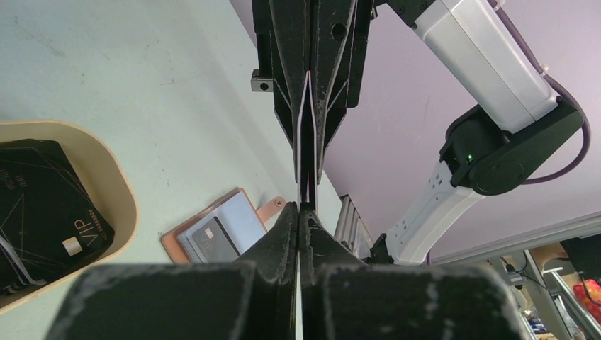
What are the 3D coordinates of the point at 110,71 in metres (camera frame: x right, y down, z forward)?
(-0.202, -0.106, 0.319)

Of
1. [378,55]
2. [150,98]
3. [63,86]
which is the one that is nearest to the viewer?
[63,86]

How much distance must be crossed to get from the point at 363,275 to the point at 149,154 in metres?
0.332

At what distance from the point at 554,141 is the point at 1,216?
18.00 inches

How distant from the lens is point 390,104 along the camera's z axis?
76.2cm

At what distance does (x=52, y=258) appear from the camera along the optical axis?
0.621 feet

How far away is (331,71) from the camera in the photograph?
0.530ft

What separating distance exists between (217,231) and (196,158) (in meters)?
0.099

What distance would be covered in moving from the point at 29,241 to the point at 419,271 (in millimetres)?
235

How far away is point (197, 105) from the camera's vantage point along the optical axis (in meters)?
0.427

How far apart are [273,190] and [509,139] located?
34.1 centimetres

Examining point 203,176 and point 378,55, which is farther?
point 378,55

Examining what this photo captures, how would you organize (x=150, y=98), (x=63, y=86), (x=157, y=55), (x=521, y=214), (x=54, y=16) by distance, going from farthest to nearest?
(x=521, y=214), (x=157, y=55), (x=150, y=98), (x=54, y=16), (x=63, y=86)

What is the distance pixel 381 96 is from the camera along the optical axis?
0.760 m

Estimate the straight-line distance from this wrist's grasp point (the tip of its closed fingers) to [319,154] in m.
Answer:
0.032

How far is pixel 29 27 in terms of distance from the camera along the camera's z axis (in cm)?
26.1

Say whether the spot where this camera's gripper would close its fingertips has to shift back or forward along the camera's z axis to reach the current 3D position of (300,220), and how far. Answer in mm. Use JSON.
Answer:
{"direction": "back", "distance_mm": 34}

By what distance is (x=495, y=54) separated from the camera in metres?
0.270

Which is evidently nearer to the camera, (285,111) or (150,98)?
(285,111)

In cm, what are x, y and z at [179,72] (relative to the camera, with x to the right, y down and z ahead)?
(-17.0, -13.7, 42.2)

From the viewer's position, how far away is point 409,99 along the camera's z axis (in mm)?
746

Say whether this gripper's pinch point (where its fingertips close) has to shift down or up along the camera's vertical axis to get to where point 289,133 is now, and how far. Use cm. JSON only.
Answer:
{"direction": "up", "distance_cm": 4.2}

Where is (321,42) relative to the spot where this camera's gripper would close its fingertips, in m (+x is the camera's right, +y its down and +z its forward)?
(0.012, -0.086, 0.011)

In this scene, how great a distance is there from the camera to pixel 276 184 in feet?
1.761

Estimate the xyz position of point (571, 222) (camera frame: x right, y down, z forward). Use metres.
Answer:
(0.681, 0.130, 0.762)

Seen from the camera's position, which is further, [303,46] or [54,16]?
[54,16]

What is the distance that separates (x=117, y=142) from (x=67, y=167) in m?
0.076
